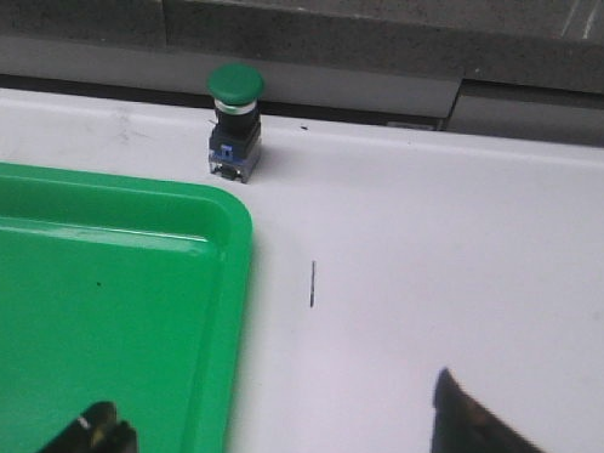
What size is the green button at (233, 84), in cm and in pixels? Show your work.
Physical size ≈ 3.7 cm
Edge pixels: (208, 84), (263, 84)
Size in pixels = 263 − 208 = 55 px
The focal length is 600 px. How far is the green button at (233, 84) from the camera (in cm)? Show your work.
Depth = focal length × physical size ÷ size in pixels = 600 × 3.7 ÷ 55 = 40.4 cm
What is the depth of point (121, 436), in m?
0.106
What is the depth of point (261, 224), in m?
0.422
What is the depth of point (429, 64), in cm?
43.7
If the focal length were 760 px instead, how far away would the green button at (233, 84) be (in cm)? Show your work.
Depth = focal length × physical size ÷ size in pixels = 760 × 3.7 ÷ 55 = 51.1 cm
